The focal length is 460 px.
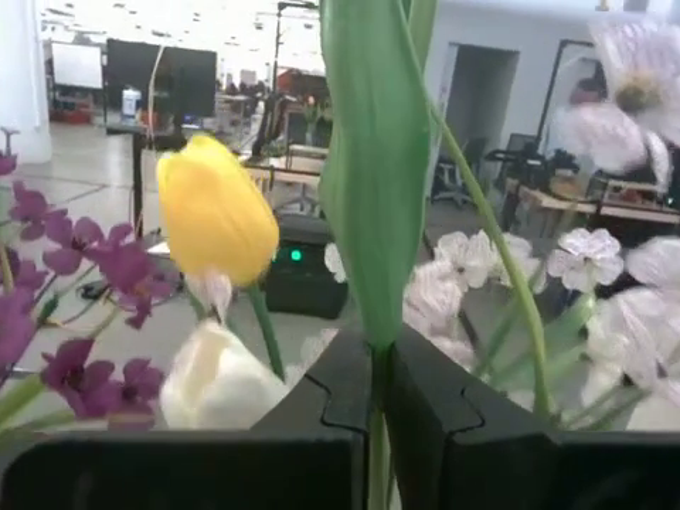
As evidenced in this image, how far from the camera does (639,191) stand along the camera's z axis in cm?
323.4

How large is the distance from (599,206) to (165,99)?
2947 millimetres

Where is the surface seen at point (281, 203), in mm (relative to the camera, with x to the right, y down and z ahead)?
(-400, -350, 3112)

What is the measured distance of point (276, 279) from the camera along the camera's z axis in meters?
2.907

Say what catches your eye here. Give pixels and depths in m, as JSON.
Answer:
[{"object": "green stem", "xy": [371, 213], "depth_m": 0.089}]

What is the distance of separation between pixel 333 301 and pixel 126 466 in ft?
9.553

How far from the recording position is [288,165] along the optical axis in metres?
2.992

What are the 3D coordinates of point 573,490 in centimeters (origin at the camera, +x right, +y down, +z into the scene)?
(1.8, 1.8, 3.6)

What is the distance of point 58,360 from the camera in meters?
0.167

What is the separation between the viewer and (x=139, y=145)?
309.9cm

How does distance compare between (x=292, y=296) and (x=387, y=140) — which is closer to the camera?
(x=387, y=140)

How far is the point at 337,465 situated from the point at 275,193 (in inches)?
122.39

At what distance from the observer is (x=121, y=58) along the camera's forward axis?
2900 millimetres

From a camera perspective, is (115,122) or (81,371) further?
(115,122)

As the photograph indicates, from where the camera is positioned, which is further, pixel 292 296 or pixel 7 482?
pixel 292 296

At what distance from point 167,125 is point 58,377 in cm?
309.2

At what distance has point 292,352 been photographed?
8.327 feet

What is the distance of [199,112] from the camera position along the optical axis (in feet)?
9.781
